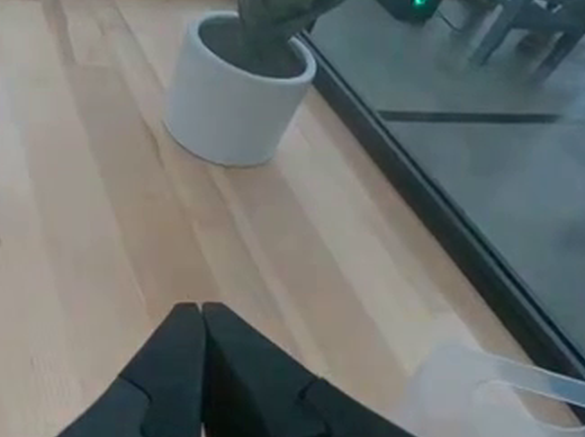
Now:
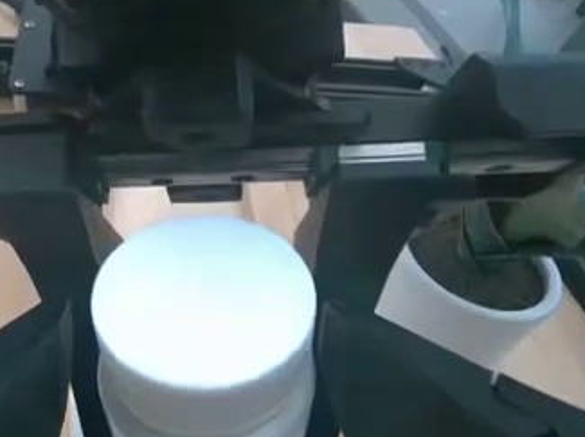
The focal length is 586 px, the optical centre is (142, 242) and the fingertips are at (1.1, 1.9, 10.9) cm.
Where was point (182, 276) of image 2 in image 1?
out of view
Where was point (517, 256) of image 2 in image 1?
[279, 33]
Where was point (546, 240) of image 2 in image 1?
[297, 10]
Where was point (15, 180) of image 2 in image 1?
out of view
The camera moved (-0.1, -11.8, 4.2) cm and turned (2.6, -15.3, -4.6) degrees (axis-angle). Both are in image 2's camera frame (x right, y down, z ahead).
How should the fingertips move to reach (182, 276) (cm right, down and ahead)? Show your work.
In image 1: out of view, so can't triangulate
Depth: about 9.7 cm
Right of the camera = (x - centre x) * depth / focal length = (182 - 142) * 9.7 / 586 = 0.7 cm
Down from the camera = (y - centre y) * depth / focal length = (276 - 242) * 9.7 / 586 = 0.6 cm
From the fingertips = (right, down, depth) - fingertips = (0.7, 0.6, 9.7) - (1.1, 1.9, 10.9) = (-0.4, -1.3, -1.2) cm
Between the fingers? maybe
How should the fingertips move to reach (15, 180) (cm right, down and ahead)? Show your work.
In image 1: out of view, so can't triangulate
Depth: about 12.2 cm
Right of the camera = (x - centre x) * depth / focal length = (15 - 142) * 12.2 / 586 = -2.6 cm
Down from the camera = (y - centre y) * depth / focal length = (180 - 242) * 12.2 / 586 = -1.3 cm
From the fingertips = (right, down, depth) - fingertips = (-2.6, -1.3, 12.2) - (1.1, 1.9, 10.9) = (-3.7, -3.2, 1.3) cm
Between the fingers? no
